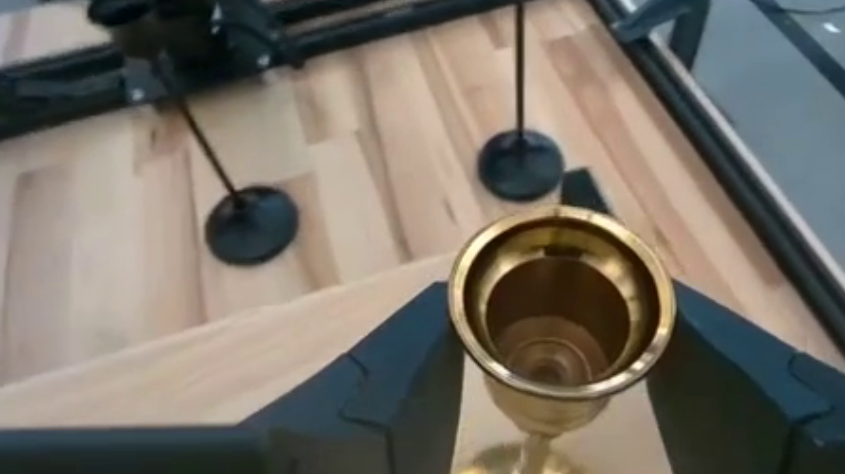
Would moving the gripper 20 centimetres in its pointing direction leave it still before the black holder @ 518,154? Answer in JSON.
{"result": true}
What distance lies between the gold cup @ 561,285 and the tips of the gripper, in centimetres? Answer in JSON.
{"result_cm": 0.8}
